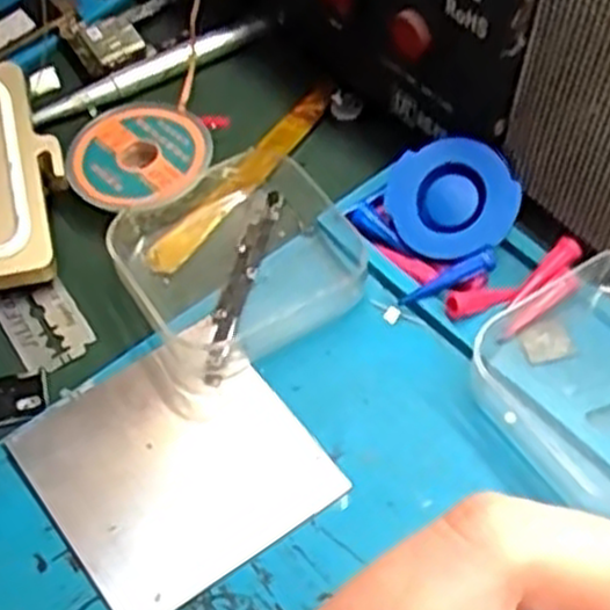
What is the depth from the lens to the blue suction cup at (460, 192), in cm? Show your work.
Edge pixels: (383, 200), (521, 200)
True size across the view ≈ 4.0 cm
Size in the image = 521 − 383 = 138 px
Focal length ≈ 880 px
Depth = focal length × true size / size in the image = 880 × 4.0 / 138 = 25.5 cm
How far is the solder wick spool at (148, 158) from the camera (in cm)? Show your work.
Edge pixels: (66, 157), (212, 157)
True size across the view ≈ 4.6 cm
Size in the image = 212 − 66 = 146 px
Depth = focal length × true size / size in the image = 880 × 4.6 / 146 = 27.7 cm
